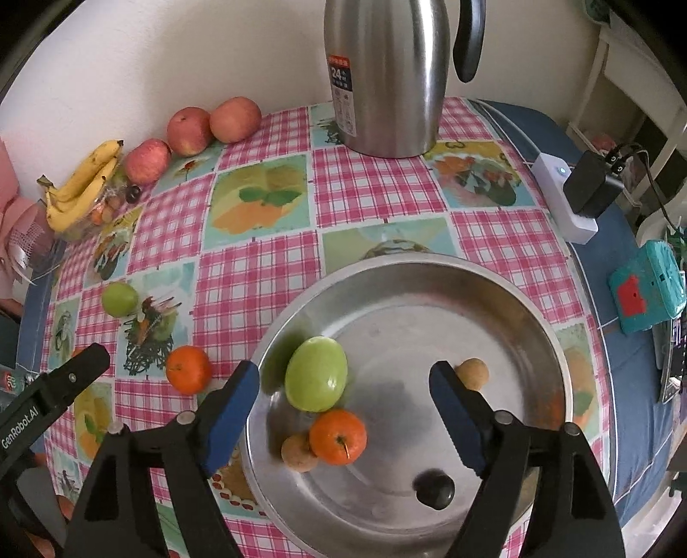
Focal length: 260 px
Which vertical edge of the frame is the closest one to the larger orange at [189, 368], right or left?
left
Between the larger orange at [189, 368] and the small tan fruit at [299, 458], which would min() with key set to pixel x return, the larger orange at [189, 368] or the small tan fruit at [299, 458]?
the larger orange
